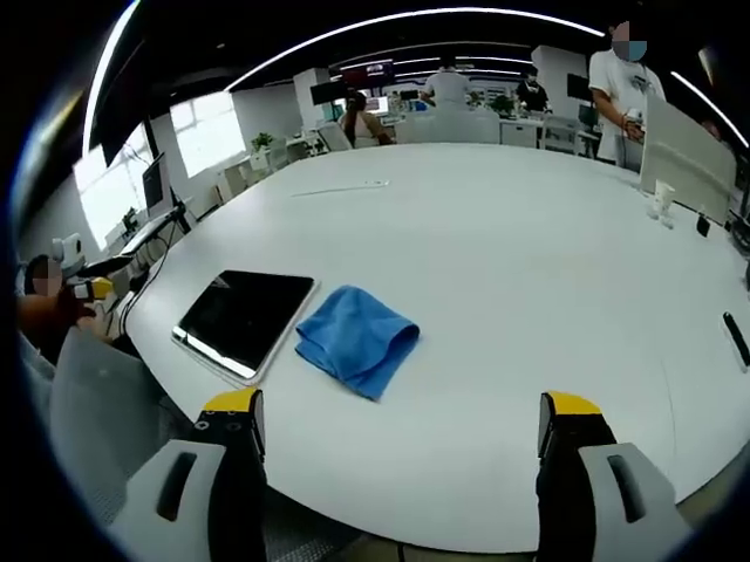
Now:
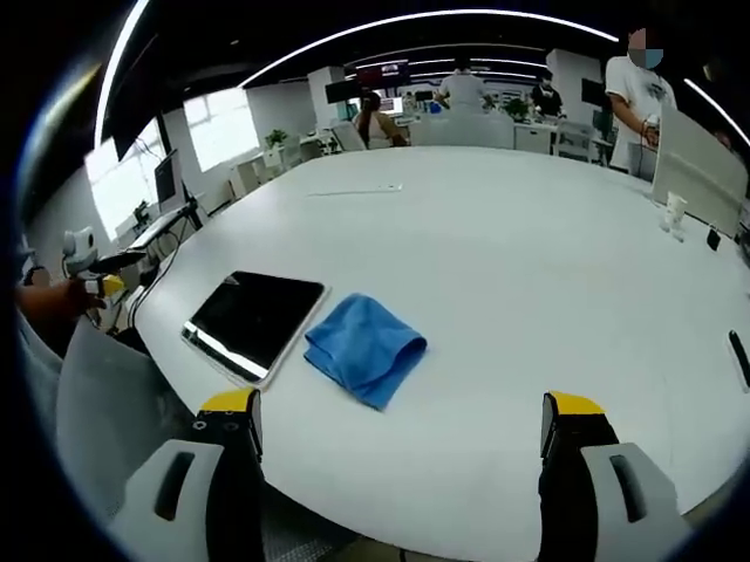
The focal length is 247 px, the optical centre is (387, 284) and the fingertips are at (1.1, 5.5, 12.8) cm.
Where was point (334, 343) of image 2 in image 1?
[325, 336]
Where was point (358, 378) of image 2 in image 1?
[351, 369]
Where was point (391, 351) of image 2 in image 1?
[384, 340]
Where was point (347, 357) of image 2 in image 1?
[338, 349]
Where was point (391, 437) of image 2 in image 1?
[387, 429]
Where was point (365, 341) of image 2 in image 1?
[356, 332]
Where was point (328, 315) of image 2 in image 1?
[319, 308]
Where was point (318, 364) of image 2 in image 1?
[309, 357]
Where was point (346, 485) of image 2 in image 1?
[344, 481]
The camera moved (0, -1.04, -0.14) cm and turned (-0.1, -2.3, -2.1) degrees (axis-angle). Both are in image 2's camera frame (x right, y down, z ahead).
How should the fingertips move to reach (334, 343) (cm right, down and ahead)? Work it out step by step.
In image 1: (325, 336)
Lens distortion: too large to triangulate
Depth by eye ≈ 22.9 cm
Right of the camera ≈ -5.1 cm
Down from the camera ≈ 5.7 cm
From the fingertips = (right, down, depth) - fingertips = (-5.1, 5.7, 22.9) - (1.1, 5.5, 12.8) = (-6.2, 0.2, 10.1) cm
Between the fingers? no
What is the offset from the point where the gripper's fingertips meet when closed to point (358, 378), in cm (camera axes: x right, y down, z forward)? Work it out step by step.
In image 1: (351, 369)
Lens distortion: too large to triangulate
Depth by eye ≈ 19.5 cm
Right of the camera ≈ -2.5 cm
Down from the camera ≈ 7.9 cm
From the fingertips = (right, down, depth) - fingertips = (-2.5, 7.9, 19.5) - (1.1, 5.5, 12.8) = (-3.6, 2.4, 6.7) cm
Between the fingers? no
